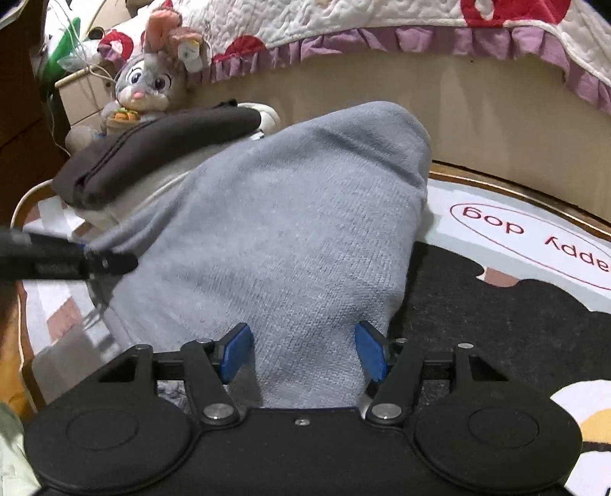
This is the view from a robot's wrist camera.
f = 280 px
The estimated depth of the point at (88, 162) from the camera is 0.321 metres.
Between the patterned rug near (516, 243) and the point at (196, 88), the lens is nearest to the patterned rug near (516, 243).
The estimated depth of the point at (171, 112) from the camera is 0.642 metres.
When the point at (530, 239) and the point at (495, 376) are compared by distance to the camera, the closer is the point at (495, 376).
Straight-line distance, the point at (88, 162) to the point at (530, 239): 0.605 metres.
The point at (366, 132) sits 0.169 metres from the camera.
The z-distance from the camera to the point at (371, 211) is 0.150 metres.
